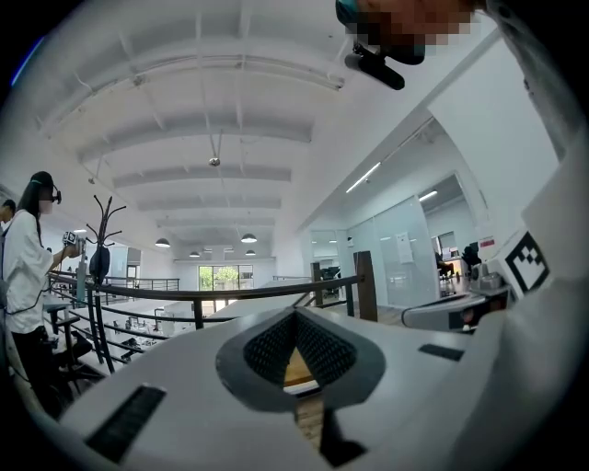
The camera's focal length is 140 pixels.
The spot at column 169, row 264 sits 580 centimeters from the camera.
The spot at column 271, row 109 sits 194 centimeters from the camera.
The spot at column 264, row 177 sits 368 centimeters from the camera.
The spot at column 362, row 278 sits 146 centimeters from the camera.
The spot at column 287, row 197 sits 437 centimeters from the camera.
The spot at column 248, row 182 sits 394 centimeters from the camera.
